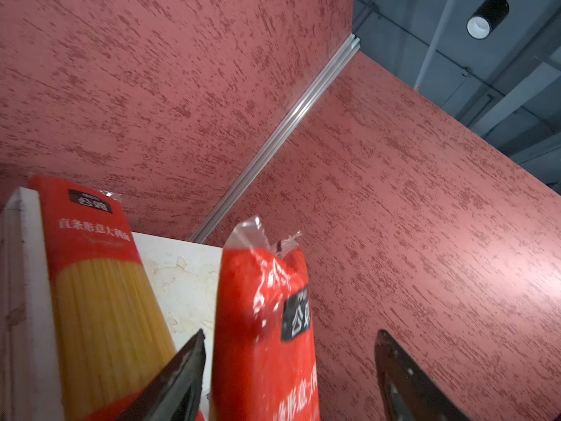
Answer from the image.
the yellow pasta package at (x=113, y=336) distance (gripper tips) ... 14.8 centimeters
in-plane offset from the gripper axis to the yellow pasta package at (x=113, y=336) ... 12.5 centimeters to the left; 6.3 centimeters down
